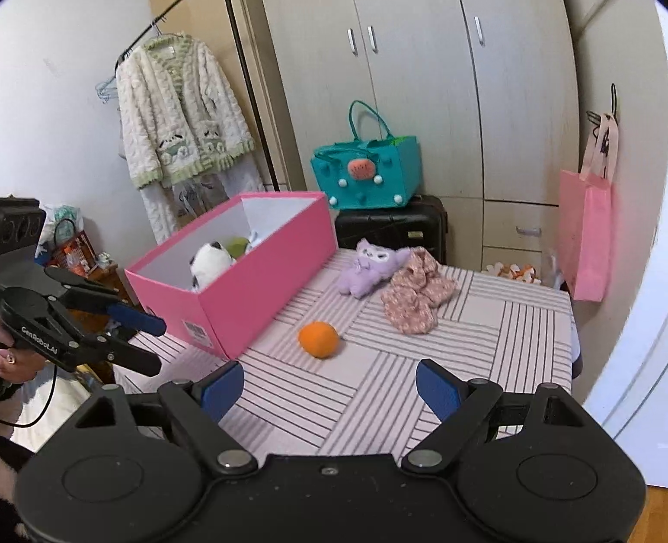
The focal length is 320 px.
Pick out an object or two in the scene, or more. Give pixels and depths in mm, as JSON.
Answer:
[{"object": "sponge", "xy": [318, 339], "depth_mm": 350}, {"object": "box", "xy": [254, 295], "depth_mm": 401}]

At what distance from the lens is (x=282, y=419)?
29.9 centimetres

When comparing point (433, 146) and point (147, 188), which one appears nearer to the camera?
point (433, 146)

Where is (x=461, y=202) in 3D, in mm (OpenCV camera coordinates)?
(455, -251, 1073)

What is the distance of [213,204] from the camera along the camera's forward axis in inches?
67.31

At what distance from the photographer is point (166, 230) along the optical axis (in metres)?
1.211

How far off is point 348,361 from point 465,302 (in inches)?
6.91

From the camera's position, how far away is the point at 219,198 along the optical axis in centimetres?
164.9

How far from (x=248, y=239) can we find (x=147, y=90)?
890 mm

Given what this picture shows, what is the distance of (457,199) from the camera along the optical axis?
1074 millimetres

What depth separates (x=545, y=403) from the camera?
0.067m

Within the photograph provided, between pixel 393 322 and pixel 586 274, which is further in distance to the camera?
pixel 586 274

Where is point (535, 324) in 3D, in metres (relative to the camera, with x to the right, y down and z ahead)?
(0.251, 0.062, 0.342)

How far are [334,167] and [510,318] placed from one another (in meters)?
0.780

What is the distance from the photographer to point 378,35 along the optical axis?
85.6 cm

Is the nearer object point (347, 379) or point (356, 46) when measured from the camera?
point (347, 379)

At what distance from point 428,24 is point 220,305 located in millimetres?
1022

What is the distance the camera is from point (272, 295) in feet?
1.417
